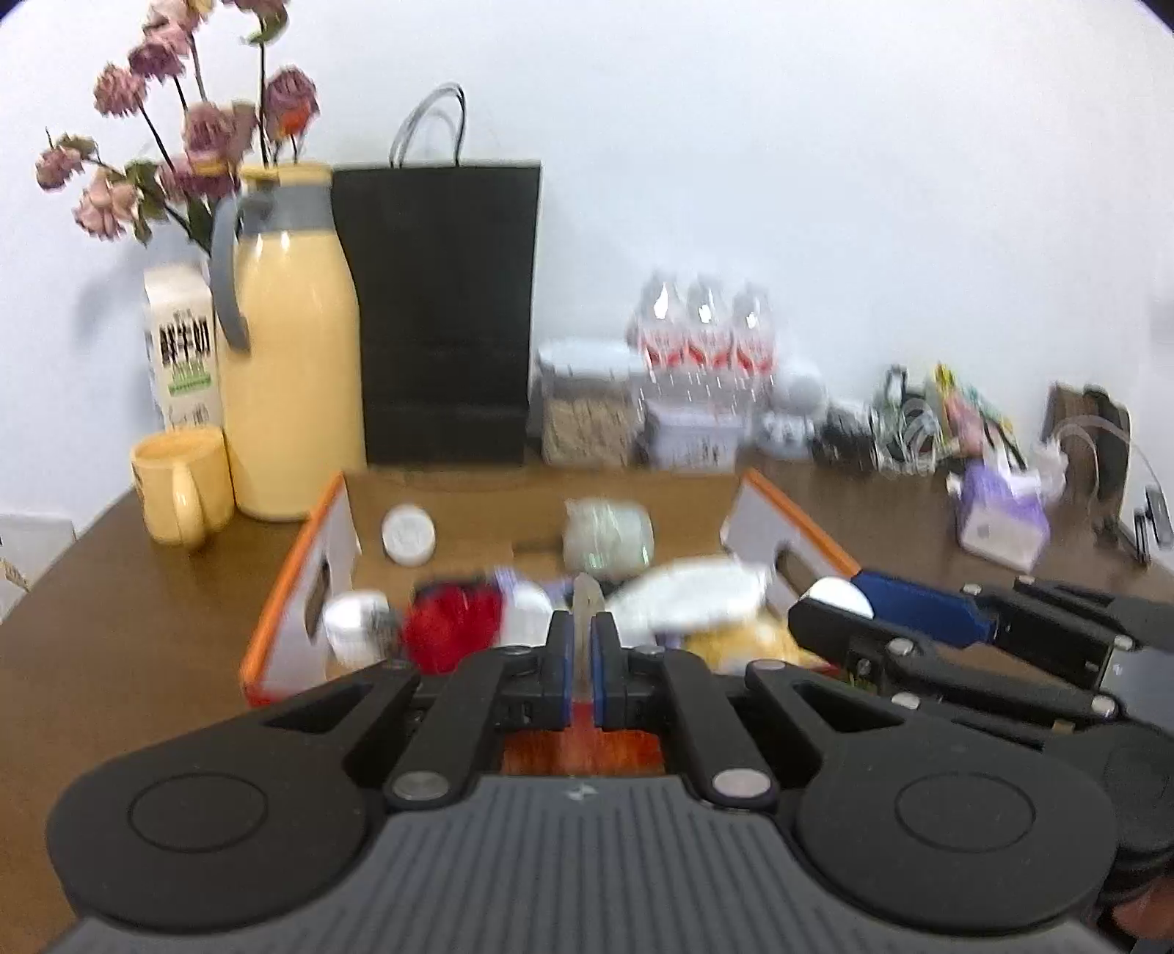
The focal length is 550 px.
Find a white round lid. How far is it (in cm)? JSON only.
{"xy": [605, 359], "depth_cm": 55.9}
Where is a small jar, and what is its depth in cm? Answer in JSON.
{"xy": [593, 415], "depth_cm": 57.5}
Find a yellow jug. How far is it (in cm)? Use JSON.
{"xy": [283, 289], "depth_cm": 37.1}
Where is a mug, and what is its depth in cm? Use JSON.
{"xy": [181, 468], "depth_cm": 35.3}
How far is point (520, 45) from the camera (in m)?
0.498
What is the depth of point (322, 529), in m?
0.316
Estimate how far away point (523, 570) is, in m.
0.406
